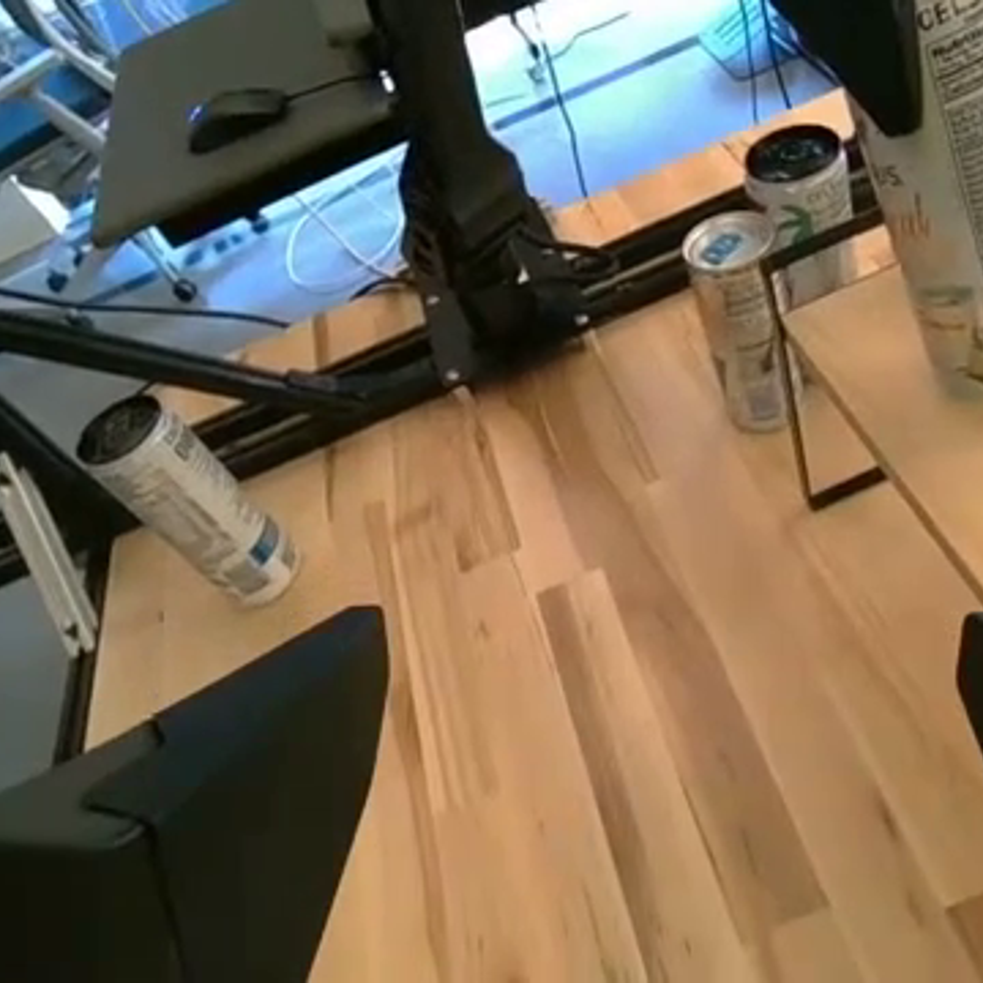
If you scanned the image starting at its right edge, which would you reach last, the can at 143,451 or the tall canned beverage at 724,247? the can
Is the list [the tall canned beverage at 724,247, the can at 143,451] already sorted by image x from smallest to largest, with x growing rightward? no
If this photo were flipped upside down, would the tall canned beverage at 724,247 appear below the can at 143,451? yes
